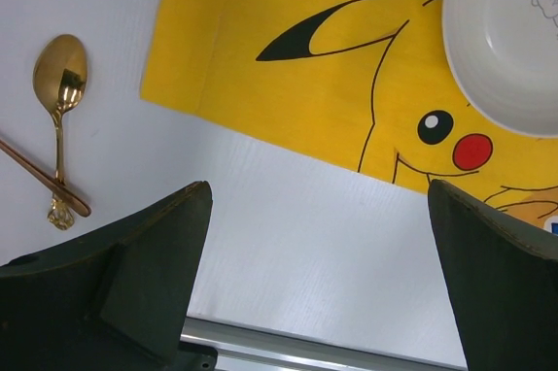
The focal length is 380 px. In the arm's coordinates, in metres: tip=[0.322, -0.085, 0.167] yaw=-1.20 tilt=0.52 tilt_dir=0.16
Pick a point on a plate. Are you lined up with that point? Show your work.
Plate: pixel (532, 2)
Where the gripper would land: (297, 97)
Offset right in the image ≈ 0.170 m
Offset up in the image ≈ 0.067 m
Image right, in the arm's axes = (cos(yaw), sin(yaw)) = (cos(-1.20), sin(-1.20)) = (0.362, -0.932)
Image up, in the arm's axes = (-sin(yaw), cos(yaw)) = (0.932, 0.362)
Move = offset right × image right + offset up × image up = 0.170 × (0.362, -0.932) + 0.067 × (0.932, 0.362) = (0.124, -0.134) m
Target = tip + move = (0.322, -0.085) + (0.124, -0.134) = (0.446, -0.219) m
Distance to move = √(0.124² + (-0.134)²) = 0.183 m
Lined up (within 0.02 m)? 0.183 ≥ 0.02, so no
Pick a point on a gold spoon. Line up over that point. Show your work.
Gold spoon: pixel (59, 77)
Where the gripper would land: (297, 97)
Offset right in the image ≈ -0.166 m
Offset up in the image ≈ 0.023 m
Image right, in the arm's axes = (cos(yaw), sin(yaw)) = (cos(-1.20), sin(-1.20)) = (0.362, -0.932)
Image up, in the arm's axes = (-sin(yaw), cos(yaw)) = (0.932, 0.362)
Move = offset right × image right + offset up × image up = -0.166 × (0.362, -0.932) + 0.023 × (0.932, 0.362) = (-0.039, 0.163) m
Target = tip + move = (0.322, -0.085) + (-0.039, 0.163) = (0.283, 0.078) m
Distance to move = √((-0.039)² + 0.163²) = 0.168 m
Lined up before the move (within 0.02 m)? 0.168 ≥ 0.02, so no
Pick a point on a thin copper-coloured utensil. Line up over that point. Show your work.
Thin copper-coloured utensil: pixel (51, 184)
Where the gripper would land: (297, 97)
Offset right in the image ≈ -0.197 m
Offset up in the image ≈ -0.063 m
Image right, in the arm's axes = (cos(yaw), sin(yaw)) = (cos(-1.20), sin(-1.20)) = (0.362, -0.932)
Image up, in the arm's axes = (-sin(yaw), cos(yaw)) = (0.932, 0.362)
Move = offset right × image right + offset up × image up = -0.197 × (0.362, -0.932) + (-0.063) × (0.932, 0.362) = (-0.130, 0.161) m
Target = tip + move = (0.322, -0.085) + (-0.130, 0.161) = (0.192, 0.076) m
Distance to move = √((-0.130)² + 0.161²) = 0.207 m
Lined up before the move (within 0.02 m)? 0.207 ≥ 0.02, so no
